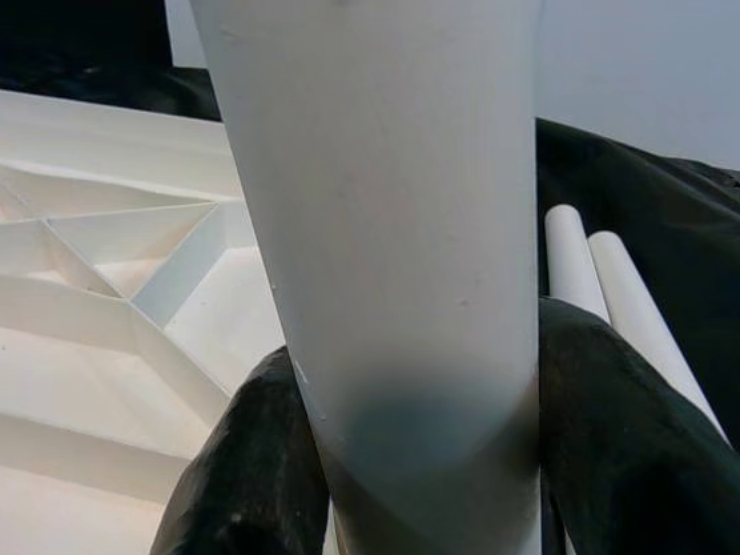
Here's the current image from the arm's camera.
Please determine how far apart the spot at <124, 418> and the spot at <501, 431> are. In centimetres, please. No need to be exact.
16 cm
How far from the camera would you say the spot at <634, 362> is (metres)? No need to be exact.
0.07 m
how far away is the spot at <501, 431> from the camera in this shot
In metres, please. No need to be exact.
0.07 m
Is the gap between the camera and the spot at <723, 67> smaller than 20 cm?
No
